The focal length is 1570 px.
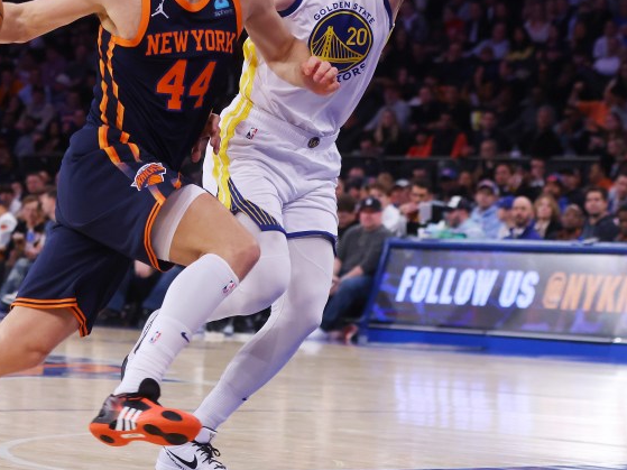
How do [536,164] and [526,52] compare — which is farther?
[526,52]

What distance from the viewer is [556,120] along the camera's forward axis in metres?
18.6

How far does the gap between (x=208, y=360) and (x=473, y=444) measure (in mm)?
5130

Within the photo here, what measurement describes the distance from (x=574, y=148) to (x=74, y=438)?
11.5m

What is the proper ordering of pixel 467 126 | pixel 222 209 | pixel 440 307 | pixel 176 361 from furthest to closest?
pixel 467 126
pixel 440 307
pixel 176 361
pixel 222 209

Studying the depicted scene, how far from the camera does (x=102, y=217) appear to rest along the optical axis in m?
5.27

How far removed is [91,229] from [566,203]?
11.6 metres

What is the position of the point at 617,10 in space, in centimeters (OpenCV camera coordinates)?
(383, -284, 2006)

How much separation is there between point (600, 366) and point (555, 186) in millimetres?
2879

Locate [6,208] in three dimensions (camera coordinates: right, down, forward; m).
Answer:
(-3.76, -0.33, 19.07)

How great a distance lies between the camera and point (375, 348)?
15.3 meters

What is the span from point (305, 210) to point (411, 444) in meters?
1.73

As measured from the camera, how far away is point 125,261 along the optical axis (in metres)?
5.43

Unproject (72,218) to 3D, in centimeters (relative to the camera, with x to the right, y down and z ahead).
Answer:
(-82, -6, 534)

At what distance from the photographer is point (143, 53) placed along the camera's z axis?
541 centimetres

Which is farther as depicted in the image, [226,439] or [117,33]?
[226,439]

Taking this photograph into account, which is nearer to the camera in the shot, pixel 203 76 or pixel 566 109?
pixel 203 76

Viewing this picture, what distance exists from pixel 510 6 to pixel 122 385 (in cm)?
1712

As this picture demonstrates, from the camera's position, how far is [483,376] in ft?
39.8

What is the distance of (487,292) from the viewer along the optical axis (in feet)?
51.0

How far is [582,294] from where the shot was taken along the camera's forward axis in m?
14.9

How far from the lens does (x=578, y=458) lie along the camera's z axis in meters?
7.33

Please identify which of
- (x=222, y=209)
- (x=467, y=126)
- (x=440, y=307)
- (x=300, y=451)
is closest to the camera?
(x=222, y=209)
